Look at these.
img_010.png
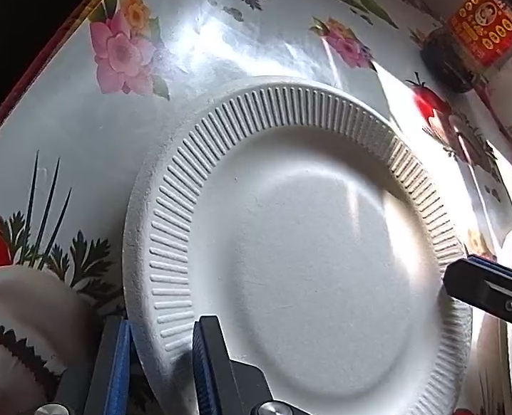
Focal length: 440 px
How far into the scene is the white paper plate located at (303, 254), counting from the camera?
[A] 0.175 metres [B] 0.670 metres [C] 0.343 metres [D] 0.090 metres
A
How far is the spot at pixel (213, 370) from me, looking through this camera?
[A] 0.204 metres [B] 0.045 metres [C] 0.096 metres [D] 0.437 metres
C
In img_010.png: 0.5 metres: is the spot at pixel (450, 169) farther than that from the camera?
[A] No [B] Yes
A
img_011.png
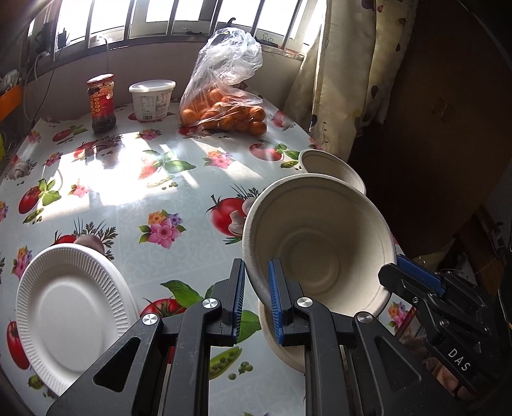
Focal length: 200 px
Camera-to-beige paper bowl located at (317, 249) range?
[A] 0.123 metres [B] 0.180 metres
B
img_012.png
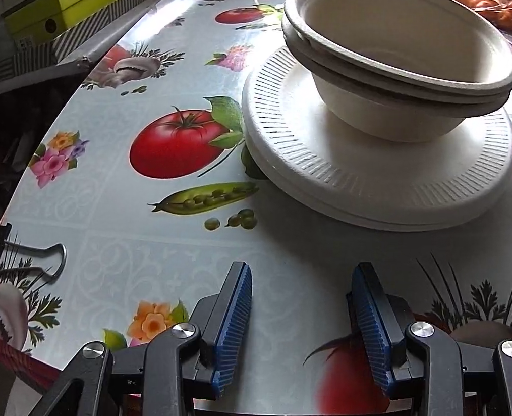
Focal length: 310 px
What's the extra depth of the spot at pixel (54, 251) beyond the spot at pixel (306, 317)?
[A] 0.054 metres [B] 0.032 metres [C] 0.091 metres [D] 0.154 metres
B
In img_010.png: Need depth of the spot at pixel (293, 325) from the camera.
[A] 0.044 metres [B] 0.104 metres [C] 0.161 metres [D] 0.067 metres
C
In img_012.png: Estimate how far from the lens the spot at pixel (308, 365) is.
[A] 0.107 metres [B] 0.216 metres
A
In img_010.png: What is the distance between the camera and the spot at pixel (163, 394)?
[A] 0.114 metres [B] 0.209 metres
A
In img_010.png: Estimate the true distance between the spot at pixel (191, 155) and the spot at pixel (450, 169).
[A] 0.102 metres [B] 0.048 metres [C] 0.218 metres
C
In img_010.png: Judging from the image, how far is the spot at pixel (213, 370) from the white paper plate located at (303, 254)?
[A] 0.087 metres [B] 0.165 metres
A
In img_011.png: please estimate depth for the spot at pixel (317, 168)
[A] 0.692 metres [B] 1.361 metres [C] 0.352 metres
C
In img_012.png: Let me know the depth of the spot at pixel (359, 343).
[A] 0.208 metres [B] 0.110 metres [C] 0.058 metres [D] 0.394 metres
B
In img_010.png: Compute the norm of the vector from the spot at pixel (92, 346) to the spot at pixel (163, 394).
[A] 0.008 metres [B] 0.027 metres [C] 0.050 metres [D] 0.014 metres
B
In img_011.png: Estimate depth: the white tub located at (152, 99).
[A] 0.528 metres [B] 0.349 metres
B
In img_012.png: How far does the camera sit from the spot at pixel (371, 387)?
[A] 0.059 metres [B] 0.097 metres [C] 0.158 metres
B
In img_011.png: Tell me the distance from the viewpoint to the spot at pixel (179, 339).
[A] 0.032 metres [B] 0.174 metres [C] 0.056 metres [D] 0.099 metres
C
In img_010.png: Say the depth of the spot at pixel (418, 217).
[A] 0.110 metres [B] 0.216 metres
B
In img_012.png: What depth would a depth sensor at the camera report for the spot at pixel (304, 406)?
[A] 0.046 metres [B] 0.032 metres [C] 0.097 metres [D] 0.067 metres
C
